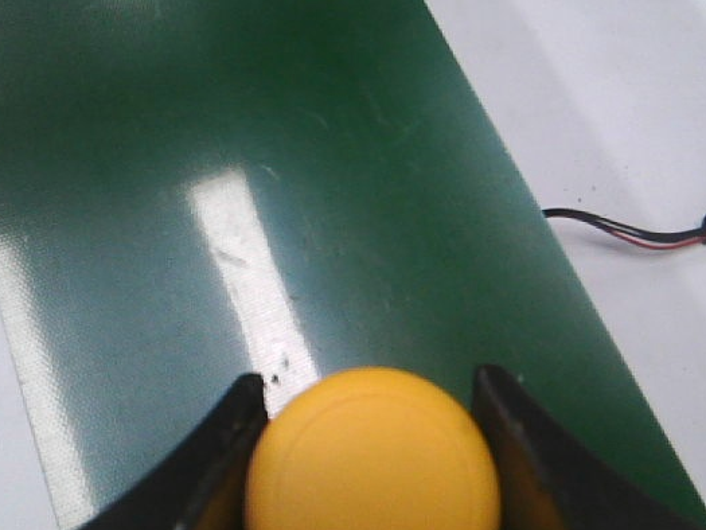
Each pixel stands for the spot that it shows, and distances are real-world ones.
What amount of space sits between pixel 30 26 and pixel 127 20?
0.095 ft

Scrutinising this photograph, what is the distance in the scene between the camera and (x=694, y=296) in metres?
0.261

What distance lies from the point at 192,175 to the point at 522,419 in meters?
0.129

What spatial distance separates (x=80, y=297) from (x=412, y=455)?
118 millimetres

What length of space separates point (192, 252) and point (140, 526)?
11.8 cm

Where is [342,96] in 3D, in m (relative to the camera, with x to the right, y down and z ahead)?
(-0.003, -0.052, 0.202)

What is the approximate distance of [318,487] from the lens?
93 mm

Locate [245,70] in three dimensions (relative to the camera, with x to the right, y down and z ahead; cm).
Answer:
(-3.3, -6.0, 20.4)

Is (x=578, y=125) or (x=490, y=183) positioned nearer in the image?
(x=490, y=183)

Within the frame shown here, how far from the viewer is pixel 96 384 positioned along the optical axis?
172mm

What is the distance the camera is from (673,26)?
0.300 meters

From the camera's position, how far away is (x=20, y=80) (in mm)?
199

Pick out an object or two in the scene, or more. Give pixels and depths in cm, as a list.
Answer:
- round yellow cap [373,478]: 9.4 cm

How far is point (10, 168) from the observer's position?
190 millimetres

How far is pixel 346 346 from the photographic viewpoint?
0.584 feet

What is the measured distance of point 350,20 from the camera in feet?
0.692

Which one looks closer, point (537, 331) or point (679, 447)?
point (537, 331)
